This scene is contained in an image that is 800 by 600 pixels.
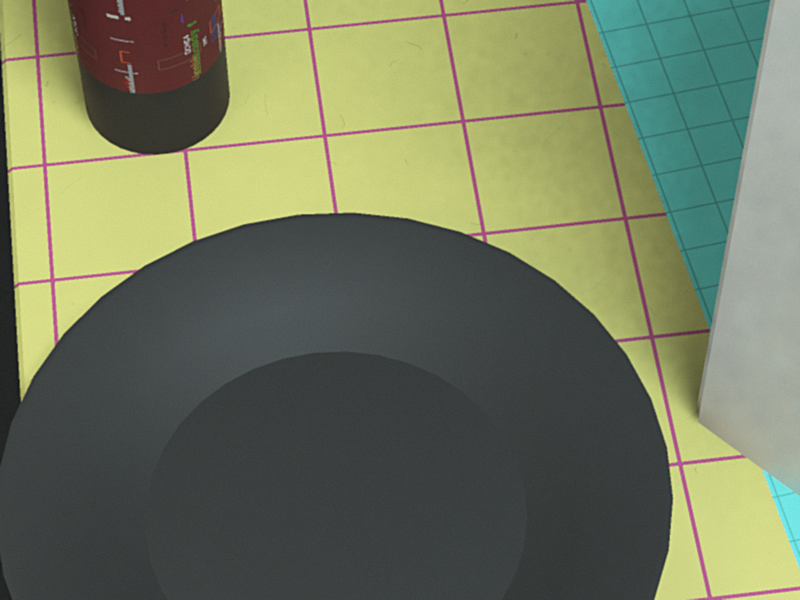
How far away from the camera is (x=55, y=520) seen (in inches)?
36.48

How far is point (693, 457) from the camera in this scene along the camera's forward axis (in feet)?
3.147

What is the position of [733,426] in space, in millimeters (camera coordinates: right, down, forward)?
(125, 47, 951)

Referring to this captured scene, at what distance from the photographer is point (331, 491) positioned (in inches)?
37.27

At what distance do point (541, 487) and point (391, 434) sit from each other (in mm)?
61

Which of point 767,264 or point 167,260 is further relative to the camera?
point 167,260

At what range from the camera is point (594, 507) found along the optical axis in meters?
0.933

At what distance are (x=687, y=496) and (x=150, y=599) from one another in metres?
0.203

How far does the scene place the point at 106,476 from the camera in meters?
0.945

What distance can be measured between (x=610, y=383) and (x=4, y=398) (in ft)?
2.969

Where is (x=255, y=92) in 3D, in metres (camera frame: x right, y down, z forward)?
(-0.060, -0.086, 1.058)

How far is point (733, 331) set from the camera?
906mm

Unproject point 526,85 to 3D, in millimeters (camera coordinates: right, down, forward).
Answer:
(53, -89, 1060)

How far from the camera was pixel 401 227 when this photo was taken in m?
0.991

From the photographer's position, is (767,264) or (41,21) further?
(41,21)

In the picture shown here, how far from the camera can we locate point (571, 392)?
0.958 metres

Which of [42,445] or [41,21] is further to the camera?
[41,21]

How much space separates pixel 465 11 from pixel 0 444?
77.9 centimetres

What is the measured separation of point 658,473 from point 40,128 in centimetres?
30.1

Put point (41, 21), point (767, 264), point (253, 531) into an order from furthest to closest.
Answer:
point (41, 21), point (253, 531), point (767, 264)

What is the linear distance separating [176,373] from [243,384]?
26mm

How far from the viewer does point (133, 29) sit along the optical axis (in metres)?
0.974

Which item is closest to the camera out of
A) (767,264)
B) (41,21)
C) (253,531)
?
(767,264)
